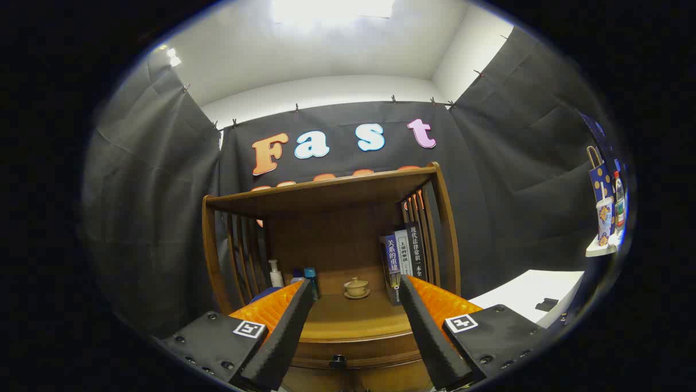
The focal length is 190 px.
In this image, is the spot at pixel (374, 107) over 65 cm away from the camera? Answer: yep
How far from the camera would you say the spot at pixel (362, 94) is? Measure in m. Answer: 1.667
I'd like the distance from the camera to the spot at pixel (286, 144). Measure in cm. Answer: 132.4
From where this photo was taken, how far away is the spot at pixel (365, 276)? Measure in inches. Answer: 30.0
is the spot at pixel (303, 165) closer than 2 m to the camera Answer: yep
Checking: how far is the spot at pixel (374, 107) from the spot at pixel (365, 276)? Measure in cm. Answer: 141.6
